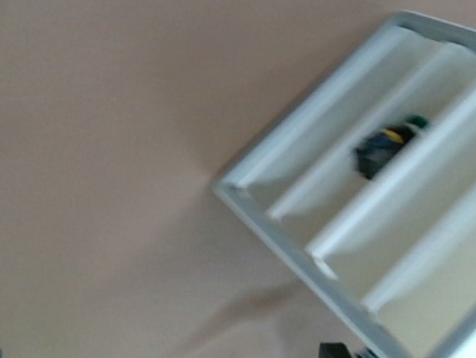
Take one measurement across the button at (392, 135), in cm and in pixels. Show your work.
Actual size ≈ 8.0 cm
Opposite edges: (356, 170), (414, 115)
Size in pixels = √((414 - 356)² + (170 - 115)²) = 80 px
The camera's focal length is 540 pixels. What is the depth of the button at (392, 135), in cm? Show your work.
Depth = focal length · actual size / size in pixels = 540 · 8.0 / 80 = 54.0 cm
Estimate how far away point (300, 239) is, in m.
0.49
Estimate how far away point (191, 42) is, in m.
0.49
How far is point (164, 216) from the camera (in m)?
0.57
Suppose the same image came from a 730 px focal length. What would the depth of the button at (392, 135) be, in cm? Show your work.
Depth = focal length · actual size / size in pixels = 730 · 8.0 / 80 = 73.0 cm
